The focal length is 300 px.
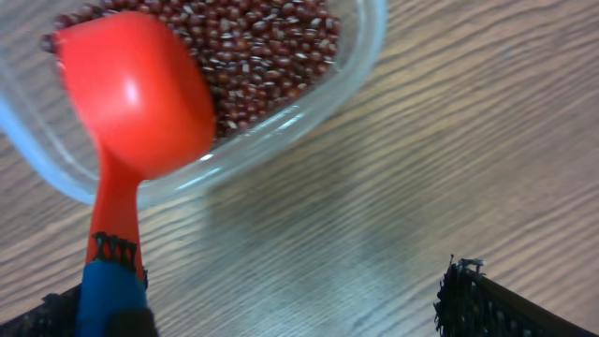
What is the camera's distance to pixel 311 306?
217 millimetres

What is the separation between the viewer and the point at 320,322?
219 mm

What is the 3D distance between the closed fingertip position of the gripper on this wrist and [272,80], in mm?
109

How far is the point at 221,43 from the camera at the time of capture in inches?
6.47

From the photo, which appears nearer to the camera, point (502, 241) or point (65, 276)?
point (65, 276)

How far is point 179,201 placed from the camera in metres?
0.198

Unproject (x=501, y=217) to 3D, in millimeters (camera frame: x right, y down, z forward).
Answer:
(151, 37, 222)

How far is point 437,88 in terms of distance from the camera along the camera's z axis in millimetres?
205

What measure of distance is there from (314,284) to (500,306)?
6.17 inches

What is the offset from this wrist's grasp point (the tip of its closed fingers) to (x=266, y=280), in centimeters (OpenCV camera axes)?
(-2.1, 4.4, 11.6)

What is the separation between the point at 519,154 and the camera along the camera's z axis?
0.217 meters

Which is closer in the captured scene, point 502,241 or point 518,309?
point 518,309

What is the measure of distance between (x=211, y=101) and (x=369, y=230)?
0.444 feet

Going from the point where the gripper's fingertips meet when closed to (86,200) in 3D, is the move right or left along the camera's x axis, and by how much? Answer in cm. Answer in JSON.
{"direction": "left", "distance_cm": 8.5}

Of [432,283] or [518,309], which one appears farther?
[432,283]

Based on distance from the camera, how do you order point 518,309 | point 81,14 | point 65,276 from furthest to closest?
point 65,276, point 81,14, point 518,309

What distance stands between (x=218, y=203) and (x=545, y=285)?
25.5 cm

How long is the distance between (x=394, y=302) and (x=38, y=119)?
26.6cm

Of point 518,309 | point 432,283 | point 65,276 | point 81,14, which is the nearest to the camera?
point 518,309

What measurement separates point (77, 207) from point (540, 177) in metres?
0.321

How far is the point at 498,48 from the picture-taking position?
0.206 m

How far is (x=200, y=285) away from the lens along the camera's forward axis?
207 mm

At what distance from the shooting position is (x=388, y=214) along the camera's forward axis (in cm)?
21.3

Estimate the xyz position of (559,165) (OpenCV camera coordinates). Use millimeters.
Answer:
(193, -1, 221)

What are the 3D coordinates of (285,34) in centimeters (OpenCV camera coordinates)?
(-0.6, -7.0, 16.0)

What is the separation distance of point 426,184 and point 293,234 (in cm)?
9.9

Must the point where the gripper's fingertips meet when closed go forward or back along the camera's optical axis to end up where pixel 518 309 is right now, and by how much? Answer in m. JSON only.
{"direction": "back", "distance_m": 0.029}
